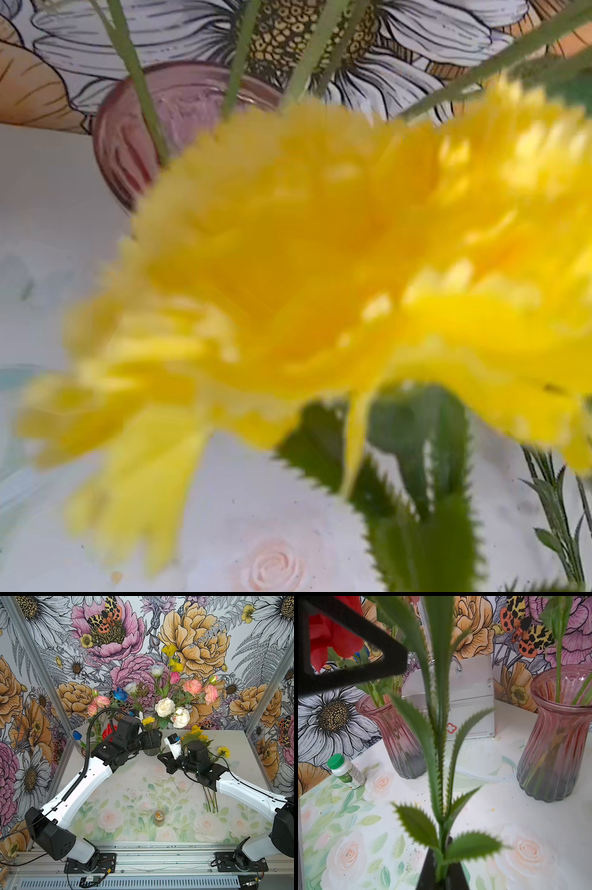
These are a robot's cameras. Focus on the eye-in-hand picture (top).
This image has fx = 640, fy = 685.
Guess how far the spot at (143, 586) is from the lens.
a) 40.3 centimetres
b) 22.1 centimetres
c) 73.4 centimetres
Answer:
a
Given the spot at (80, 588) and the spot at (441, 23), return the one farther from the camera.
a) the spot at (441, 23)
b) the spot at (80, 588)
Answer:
a
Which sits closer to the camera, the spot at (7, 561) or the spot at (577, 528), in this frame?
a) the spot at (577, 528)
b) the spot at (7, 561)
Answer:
b
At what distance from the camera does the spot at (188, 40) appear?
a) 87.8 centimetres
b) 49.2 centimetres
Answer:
b
